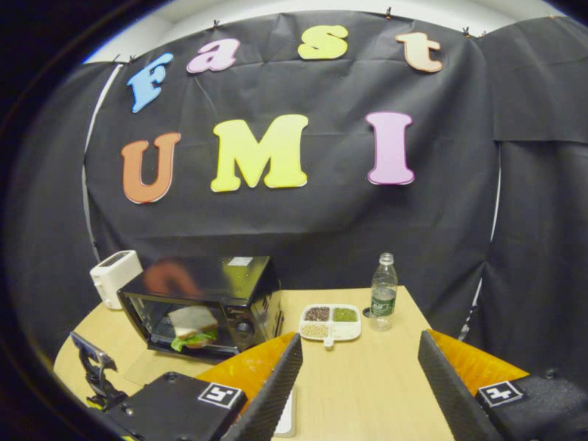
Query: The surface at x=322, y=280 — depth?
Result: Around 0.831 metres.
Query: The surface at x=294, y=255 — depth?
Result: Around 0.830 metres.
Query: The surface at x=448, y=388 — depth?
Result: Around 0.059 metres.
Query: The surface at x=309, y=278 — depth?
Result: Around 0.837 metres.
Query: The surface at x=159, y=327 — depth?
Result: Around 0.484 metres.
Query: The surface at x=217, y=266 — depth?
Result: Around 0.572 metres.
